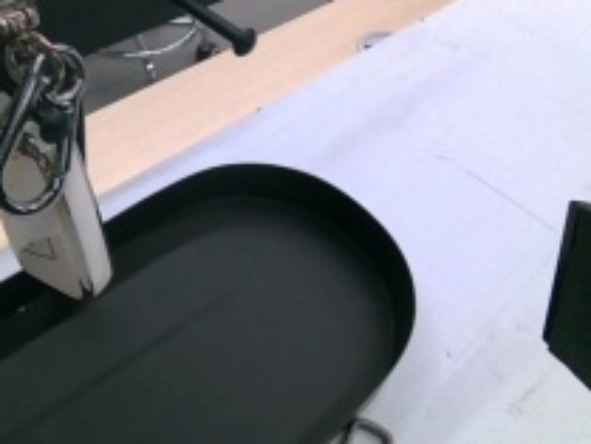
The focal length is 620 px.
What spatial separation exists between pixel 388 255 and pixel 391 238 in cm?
1.1

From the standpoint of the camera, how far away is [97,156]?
0.406 m

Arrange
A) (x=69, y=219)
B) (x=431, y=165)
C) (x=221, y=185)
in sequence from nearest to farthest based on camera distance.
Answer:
(x=69, y=219) < (x=221, y=185) < (x=431, y=165)

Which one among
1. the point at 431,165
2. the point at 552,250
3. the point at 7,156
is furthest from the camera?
the point at 431,165

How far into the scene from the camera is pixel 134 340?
0.309 m

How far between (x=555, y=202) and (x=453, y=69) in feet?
0.460

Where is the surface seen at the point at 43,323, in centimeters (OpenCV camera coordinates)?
(-13.0, 5.3, 30.3)

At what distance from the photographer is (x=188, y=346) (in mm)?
315

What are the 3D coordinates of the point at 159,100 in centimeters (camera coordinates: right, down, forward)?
(-10.4, -9.3, 45.4)

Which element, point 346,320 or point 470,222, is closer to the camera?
point 346,320

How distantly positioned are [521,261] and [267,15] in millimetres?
1437

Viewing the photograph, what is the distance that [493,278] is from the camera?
0.385 m

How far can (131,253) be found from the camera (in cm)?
34.0

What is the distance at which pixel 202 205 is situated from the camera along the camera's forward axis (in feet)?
1.208

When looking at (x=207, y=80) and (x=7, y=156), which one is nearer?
(x=7, y=156)

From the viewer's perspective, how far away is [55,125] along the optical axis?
0.471ft

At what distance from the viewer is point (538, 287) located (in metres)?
0.387

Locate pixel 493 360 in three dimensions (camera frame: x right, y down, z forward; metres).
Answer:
(0.102, 0.073, 0.350)

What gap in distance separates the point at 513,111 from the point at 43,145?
41.3 cm

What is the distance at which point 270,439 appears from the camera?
11.62 inches

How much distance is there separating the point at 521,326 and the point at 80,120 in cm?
28.9

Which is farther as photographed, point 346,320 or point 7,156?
point 346,320

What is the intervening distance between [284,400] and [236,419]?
1.04 inches
